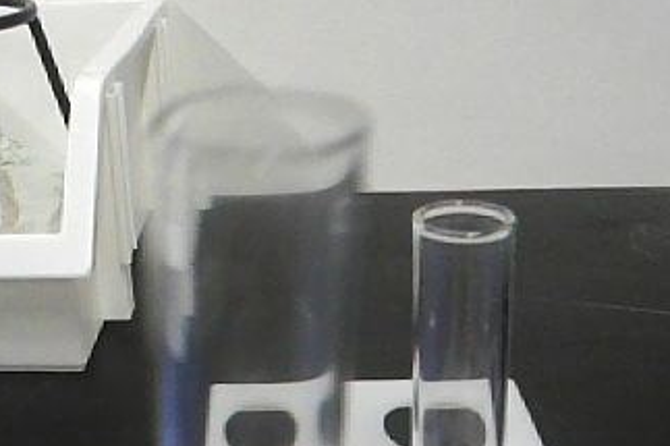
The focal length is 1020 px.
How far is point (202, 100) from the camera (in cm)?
58.4
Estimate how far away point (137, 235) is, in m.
0.529
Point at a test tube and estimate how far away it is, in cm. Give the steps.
Location: (459, 235)
Edges: (413, 374), (507, 375)
Apparent size = √((507 - 413)² + (375 - 374)²) = 94 px
Actual size ≈ 1.5 cm
Depth = focal length · actual size / apparent size = 1020 · 1.5 / 94 = 16.3 cm
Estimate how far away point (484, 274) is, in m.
0.155
